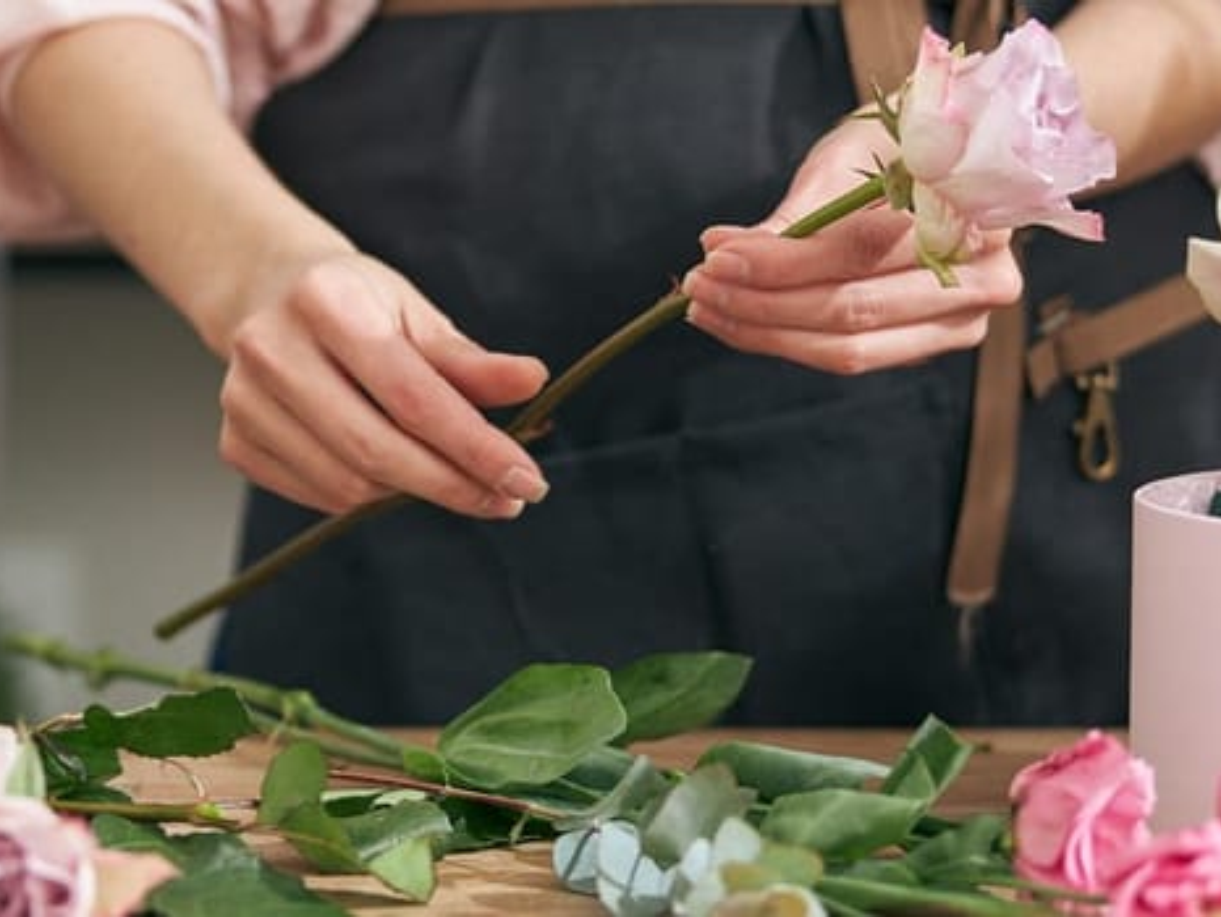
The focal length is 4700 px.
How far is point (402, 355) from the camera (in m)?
1.56
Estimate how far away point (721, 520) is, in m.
1.96
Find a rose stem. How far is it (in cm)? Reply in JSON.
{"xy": [517, 425], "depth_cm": 158.5}
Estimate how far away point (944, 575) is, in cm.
197.3
